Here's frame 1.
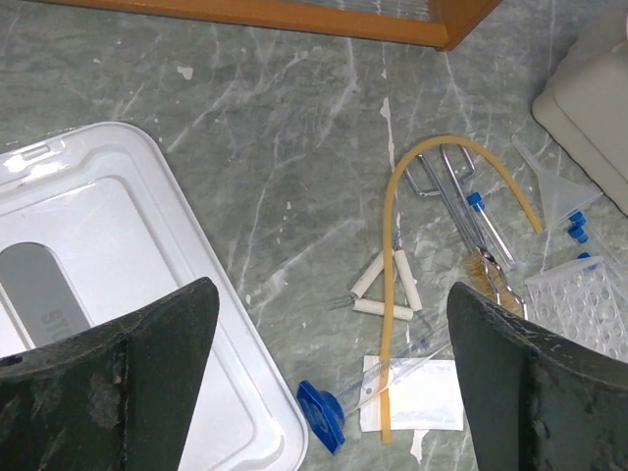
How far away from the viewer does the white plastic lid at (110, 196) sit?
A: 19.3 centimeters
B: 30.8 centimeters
B
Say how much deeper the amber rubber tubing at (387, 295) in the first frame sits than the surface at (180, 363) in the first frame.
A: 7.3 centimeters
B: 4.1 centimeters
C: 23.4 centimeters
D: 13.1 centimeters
C
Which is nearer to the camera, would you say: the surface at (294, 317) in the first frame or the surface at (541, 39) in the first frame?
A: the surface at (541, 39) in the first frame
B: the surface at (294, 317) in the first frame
B
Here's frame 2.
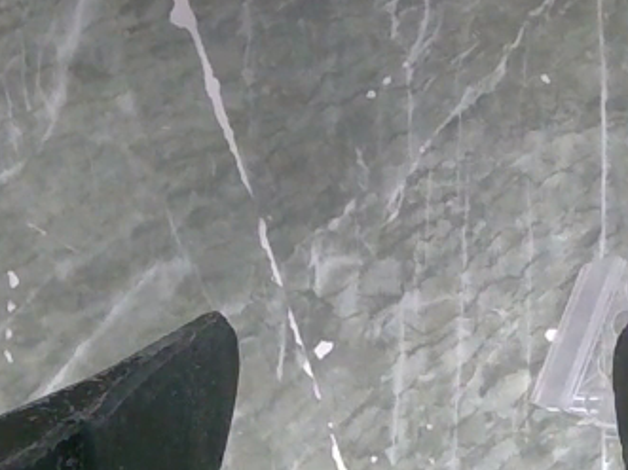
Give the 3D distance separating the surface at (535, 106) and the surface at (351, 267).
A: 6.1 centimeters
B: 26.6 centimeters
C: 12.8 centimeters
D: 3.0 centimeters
C
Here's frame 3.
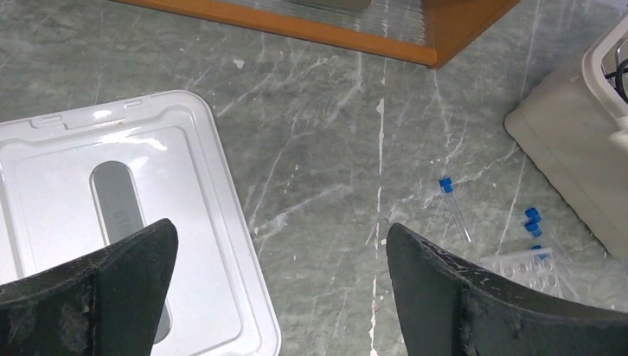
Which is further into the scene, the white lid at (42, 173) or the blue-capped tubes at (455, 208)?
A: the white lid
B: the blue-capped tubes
B
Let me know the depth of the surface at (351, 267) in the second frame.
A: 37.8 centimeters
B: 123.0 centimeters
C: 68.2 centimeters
A
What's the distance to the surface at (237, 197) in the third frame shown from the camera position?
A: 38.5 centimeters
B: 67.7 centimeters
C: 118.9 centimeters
A
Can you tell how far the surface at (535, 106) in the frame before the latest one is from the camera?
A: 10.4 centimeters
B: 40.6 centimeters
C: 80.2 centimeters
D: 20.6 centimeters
B
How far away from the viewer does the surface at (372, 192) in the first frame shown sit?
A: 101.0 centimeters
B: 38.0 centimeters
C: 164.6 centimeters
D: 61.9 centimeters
B
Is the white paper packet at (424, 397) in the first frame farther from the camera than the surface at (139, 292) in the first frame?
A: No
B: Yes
B
